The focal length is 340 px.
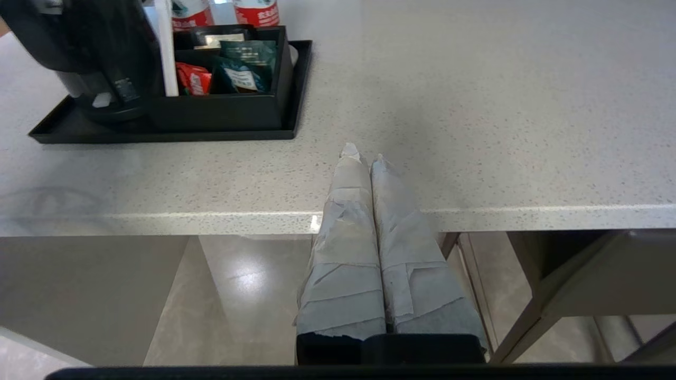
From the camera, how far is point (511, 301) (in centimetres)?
111.4
